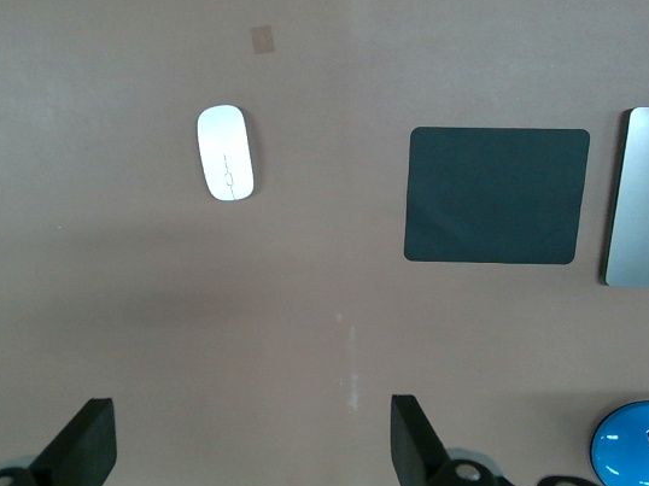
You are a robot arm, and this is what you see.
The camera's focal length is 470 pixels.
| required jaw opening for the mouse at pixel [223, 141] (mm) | 60 |
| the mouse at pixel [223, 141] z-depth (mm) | 555 |
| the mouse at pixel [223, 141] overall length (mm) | 114 |
